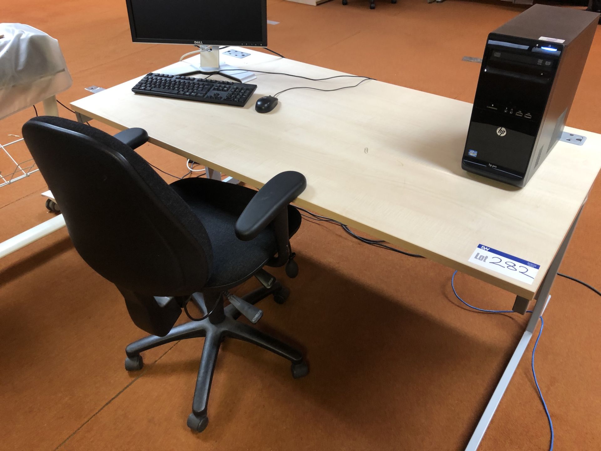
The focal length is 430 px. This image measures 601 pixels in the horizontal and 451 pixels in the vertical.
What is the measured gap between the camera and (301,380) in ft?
4.85

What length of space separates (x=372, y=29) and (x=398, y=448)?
410 centimetres

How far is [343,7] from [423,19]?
0.98 m

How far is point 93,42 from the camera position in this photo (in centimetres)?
411

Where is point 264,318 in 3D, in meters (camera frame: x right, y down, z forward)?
(-0.14, 0.36, 1.68)

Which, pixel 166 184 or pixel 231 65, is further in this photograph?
pixel 231 65

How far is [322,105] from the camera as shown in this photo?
1436 mm

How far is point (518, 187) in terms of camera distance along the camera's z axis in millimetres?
1025

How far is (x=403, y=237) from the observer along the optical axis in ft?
2.95

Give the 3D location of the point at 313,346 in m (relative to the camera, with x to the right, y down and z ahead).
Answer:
(0.05, 0.45, 1.58)

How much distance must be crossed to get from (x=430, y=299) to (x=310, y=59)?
2714mm

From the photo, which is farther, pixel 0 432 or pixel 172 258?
pixel 0 432

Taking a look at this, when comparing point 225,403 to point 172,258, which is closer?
point 172,258

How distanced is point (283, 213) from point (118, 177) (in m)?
0.43

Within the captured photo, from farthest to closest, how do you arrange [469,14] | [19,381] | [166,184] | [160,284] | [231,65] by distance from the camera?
[469,14] → [231,65] → [19,381] → [160,284] → [166,184]

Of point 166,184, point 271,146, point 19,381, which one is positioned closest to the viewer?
point 166,184

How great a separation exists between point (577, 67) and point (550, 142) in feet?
0.59

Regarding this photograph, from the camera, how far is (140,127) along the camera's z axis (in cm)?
135

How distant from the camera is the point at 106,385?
4.80ft

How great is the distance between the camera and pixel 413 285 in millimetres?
1798

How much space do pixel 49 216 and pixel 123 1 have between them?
4.26 meters

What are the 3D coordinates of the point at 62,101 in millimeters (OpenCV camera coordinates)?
(-1708, -890, 3084)

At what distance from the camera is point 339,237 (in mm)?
2029
